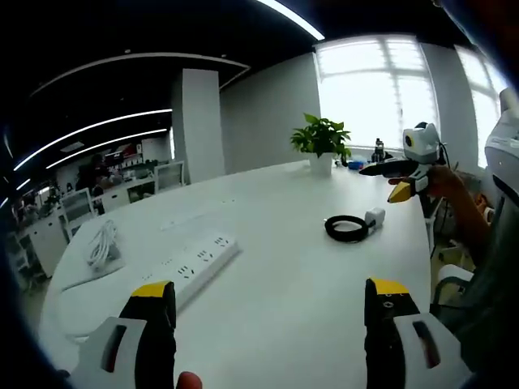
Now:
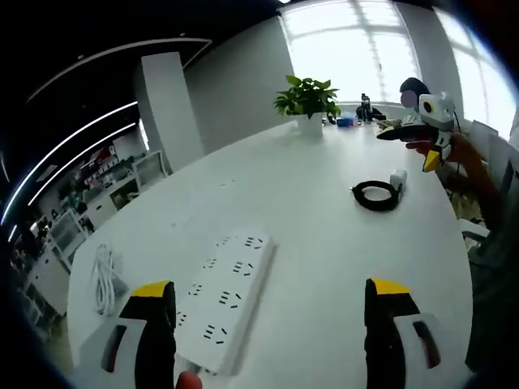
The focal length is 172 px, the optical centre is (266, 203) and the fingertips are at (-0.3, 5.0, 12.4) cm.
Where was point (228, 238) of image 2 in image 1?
[205, 236]
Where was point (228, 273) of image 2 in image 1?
[193, 255]
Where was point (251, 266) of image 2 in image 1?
[212, 256]
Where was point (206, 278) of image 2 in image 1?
[176, 256]
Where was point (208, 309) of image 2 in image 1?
[170, 274]
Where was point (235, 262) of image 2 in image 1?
[201, 250]
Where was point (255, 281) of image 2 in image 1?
[210, 267]
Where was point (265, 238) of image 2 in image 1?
[231, 241]
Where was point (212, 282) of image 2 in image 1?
[180, 259]
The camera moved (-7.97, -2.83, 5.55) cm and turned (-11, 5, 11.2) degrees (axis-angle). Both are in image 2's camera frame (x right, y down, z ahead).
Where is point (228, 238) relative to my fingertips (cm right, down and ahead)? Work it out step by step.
Same point in image 1: (205, 236)
Lens distortion: too large to triangulate
Depth by eye: about 27.1 cm
Right of the camera: about -6.3 cm
Down from the camera: about 5.8 cm
Offset = (right, down, depth) - fingertips = (-6.3, 5.8, 27.1) - (-0.3, 5.0, 12.4) = (-6.0, 0.8, 14.7) cm
Between the fingers? no
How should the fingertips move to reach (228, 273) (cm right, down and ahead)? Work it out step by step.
Same point in image 1: (193, 255)
Lens distortion: too large to triangulate
Depth by eye: about 21.3 cm
Right of the camera: about -5.1 cm
Down from the camera: about 9.4 cm
Offset = (right, down, depth) - fingertips = (-5.1, 9.4, 21.3) - (-0.3, 5.0, 12.4) = (-4.8, 4.4, 8.9) cm
Between the fingers? no
